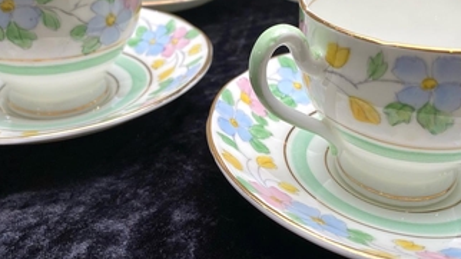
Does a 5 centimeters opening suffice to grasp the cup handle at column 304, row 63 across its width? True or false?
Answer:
True.
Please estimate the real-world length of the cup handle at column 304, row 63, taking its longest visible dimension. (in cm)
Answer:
4.7
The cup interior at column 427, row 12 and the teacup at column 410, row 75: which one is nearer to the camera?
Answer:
teacup
